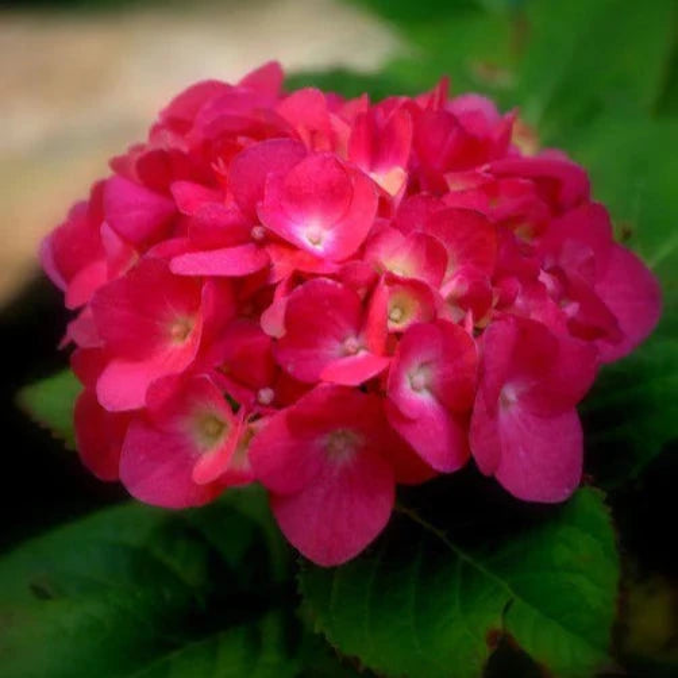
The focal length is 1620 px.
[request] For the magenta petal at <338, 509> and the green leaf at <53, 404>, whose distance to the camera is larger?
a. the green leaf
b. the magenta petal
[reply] a
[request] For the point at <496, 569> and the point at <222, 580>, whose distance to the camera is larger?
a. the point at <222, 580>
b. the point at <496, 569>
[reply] a
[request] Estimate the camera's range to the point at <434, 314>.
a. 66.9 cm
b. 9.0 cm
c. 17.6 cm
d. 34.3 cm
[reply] d
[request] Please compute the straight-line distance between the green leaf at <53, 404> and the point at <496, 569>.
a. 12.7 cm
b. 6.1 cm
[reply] a
